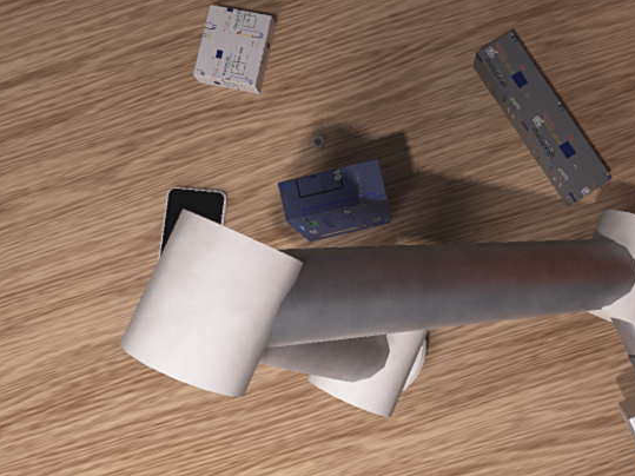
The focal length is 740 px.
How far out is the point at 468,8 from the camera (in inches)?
33.14

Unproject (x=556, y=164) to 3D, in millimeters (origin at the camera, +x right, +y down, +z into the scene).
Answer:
(251, -77, 764)

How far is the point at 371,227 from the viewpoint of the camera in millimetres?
827

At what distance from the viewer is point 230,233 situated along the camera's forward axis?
43.3 centimetres

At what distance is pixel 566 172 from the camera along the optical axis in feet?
2.500

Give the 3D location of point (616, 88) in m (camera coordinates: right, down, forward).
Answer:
(0.336, -0.168, 0.812)

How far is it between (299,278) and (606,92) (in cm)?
51.6

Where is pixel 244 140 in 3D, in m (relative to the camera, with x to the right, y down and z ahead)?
(-0.083, -0.111, 0.855)

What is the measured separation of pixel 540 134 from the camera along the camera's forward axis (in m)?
0.769

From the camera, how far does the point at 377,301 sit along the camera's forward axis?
19.54 inches

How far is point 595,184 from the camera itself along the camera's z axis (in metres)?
0.757

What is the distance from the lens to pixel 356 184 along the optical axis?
0.660m

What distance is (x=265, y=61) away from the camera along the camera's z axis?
2.797 feet

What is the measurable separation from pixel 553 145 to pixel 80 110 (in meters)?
0.538

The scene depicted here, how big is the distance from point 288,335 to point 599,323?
45.1 cm
